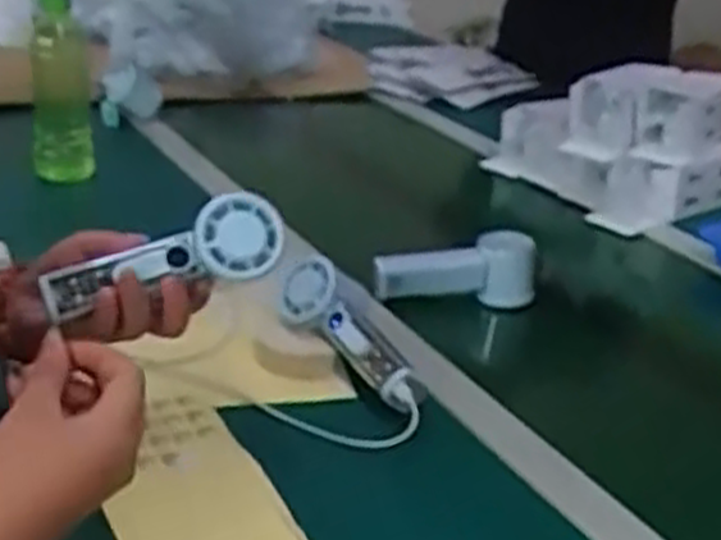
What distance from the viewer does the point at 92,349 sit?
1.805 ft

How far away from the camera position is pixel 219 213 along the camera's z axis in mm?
651

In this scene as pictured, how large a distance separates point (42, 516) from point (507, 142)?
39.79 inches

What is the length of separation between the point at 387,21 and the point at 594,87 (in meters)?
0.97

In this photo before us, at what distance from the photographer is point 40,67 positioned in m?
1.41

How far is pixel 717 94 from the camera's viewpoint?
4.223ft

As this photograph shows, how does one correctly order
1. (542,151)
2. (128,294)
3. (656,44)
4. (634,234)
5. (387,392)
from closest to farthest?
(128,294)
(387,392)
(634,234)
(542,151)
(656,44)

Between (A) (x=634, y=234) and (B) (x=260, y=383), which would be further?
(A) (x=634, y=234)

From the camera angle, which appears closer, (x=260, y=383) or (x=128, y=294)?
(x=128, y=294)

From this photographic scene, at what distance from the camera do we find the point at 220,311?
848 millimetres

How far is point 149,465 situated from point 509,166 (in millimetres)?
836

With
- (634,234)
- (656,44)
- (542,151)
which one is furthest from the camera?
(656,44)

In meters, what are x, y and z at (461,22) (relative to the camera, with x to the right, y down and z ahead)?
(0.282, -0.689, 2.840)

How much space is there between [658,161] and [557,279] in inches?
8.25

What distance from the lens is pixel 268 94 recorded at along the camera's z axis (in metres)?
1.75

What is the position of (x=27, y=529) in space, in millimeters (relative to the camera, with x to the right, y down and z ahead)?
(-159, 124, 498)

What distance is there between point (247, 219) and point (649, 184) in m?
0.68

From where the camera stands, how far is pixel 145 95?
148.3 centimetres

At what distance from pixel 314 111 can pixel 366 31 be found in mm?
476

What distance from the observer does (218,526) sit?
646mm

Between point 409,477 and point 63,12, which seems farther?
point 63,12

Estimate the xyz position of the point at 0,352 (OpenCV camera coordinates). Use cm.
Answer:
(-25.2, 5.8, 72.3)

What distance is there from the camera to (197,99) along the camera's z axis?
5.622 feet
